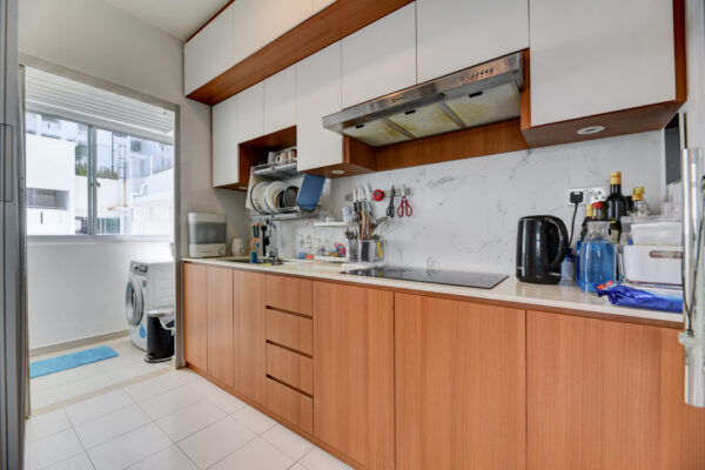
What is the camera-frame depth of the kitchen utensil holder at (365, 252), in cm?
184.5
